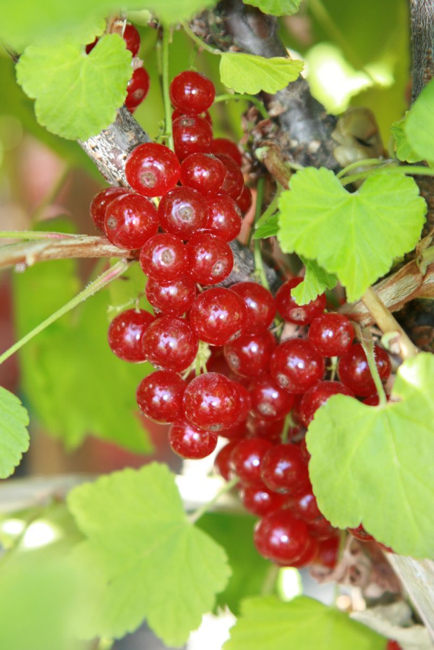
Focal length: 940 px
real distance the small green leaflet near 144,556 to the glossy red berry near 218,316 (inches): 2.1
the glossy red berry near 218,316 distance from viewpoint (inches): 6.0
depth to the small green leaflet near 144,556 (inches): 7.1
